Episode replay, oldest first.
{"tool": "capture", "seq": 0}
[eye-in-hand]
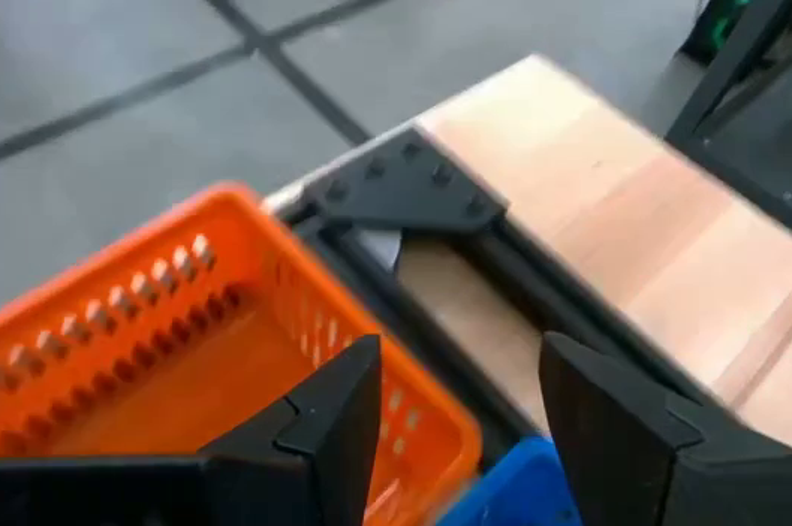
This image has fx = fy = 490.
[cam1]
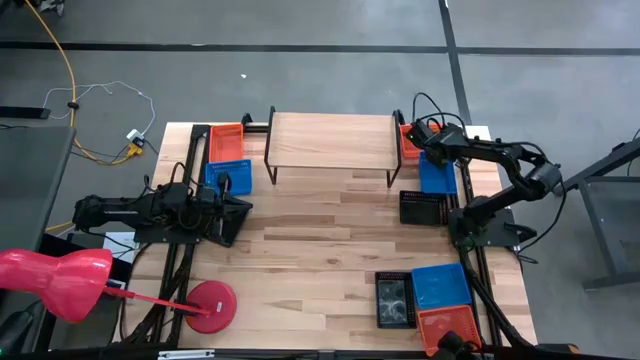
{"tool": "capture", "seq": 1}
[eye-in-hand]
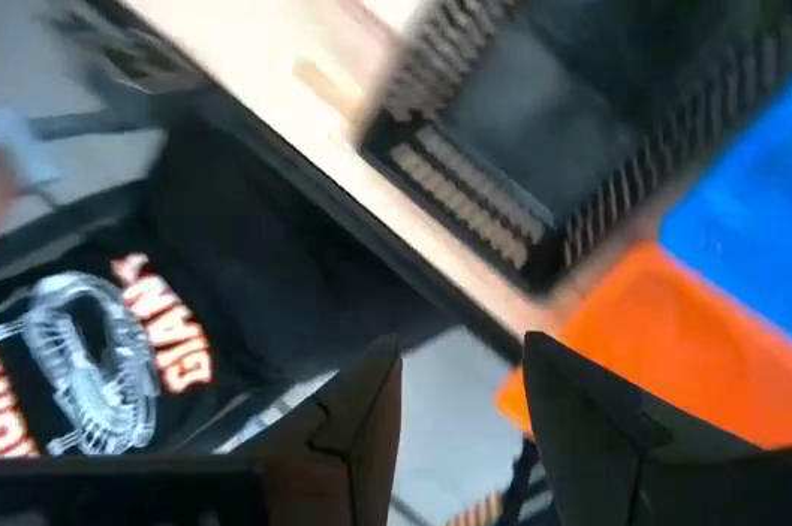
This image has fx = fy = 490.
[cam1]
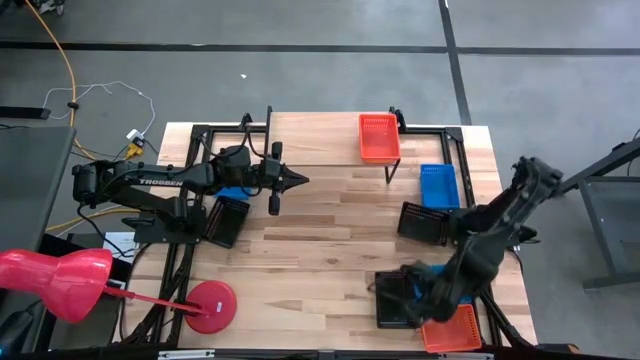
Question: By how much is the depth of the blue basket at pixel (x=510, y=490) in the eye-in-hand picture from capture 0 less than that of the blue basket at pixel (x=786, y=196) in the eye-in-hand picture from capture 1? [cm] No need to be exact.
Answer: 8 centimeters

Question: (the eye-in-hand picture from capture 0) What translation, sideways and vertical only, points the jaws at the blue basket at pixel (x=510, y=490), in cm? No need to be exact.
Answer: 1 centimeter right, 4 centimeters down

